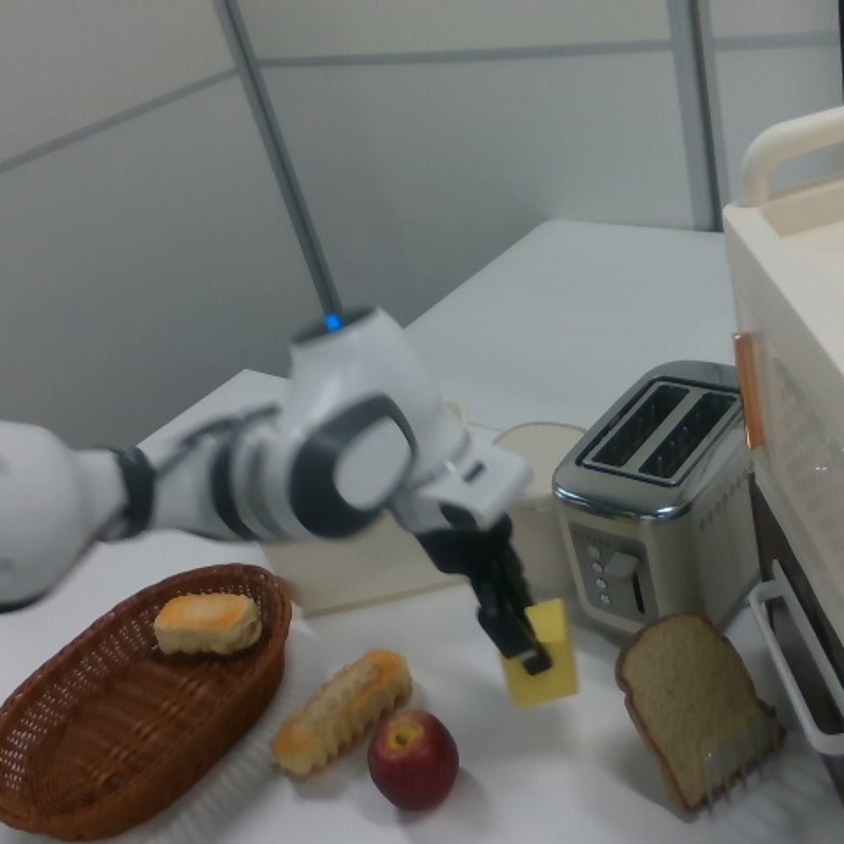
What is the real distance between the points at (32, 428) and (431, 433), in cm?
29.6
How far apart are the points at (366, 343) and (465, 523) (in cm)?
15.4
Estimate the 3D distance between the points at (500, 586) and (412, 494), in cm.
11.6
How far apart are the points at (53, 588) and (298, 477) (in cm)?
17.4
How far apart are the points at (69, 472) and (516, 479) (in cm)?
32.8
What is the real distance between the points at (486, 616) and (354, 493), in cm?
18.0
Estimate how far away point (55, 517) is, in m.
0.57
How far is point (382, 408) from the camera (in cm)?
75.7
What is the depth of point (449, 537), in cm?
84.3
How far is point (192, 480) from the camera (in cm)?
77.6
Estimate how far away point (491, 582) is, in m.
0.87
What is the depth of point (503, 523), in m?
0.87
